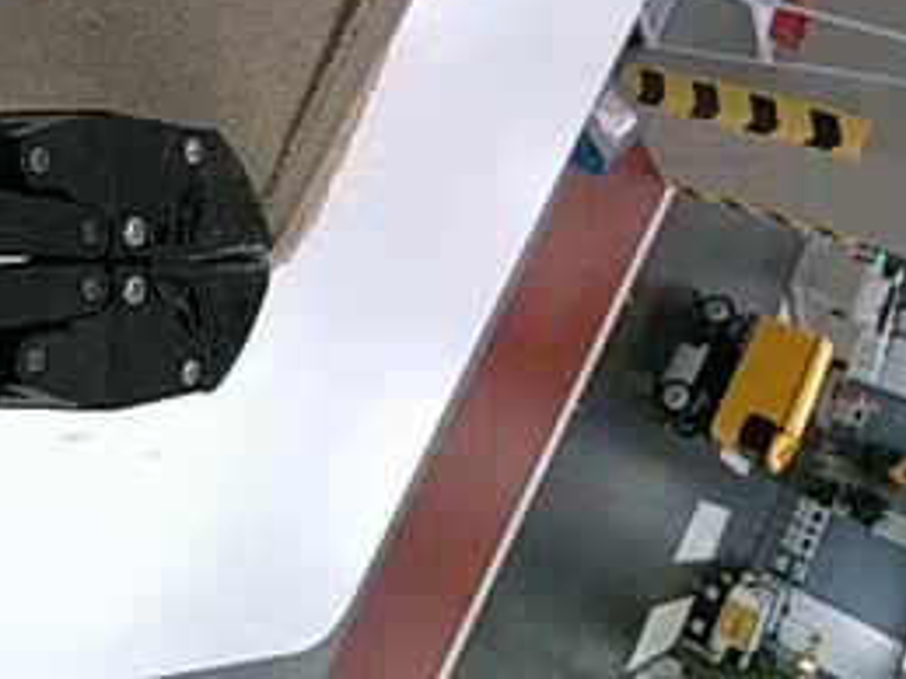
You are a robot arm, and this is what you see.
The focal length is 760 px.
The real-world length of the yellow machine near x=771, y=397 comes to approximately 0.7 m.
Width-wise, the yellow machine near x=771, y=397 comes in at 0.4 m.
